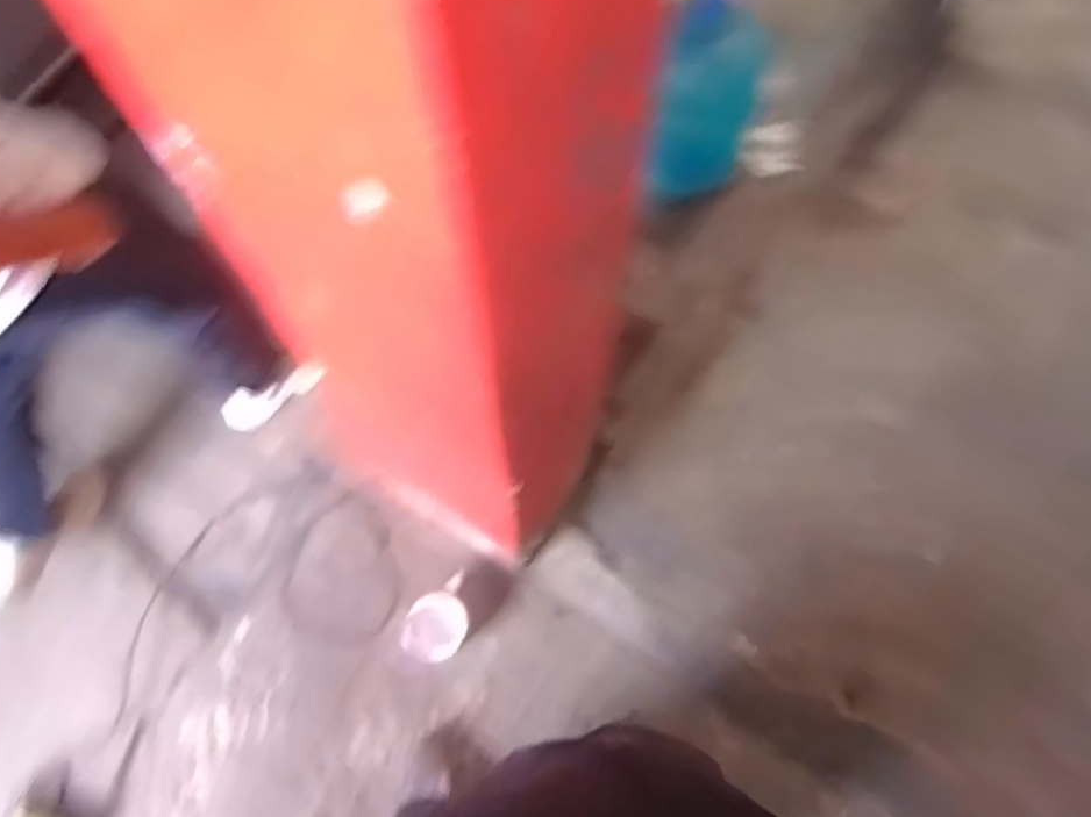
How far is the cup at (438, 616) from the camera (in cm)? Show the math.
Opposite edges: (462, 570), (408, 655)
True size ≈ 18.6 cm
Apparent size = √((462 - 408)² + (655 - 570)²) = 101 px
Focal length ≈ 790 px
Distance from the camera = focal length · true size / apparent size = 790 · 18.6 / 101 = 145.5 cm
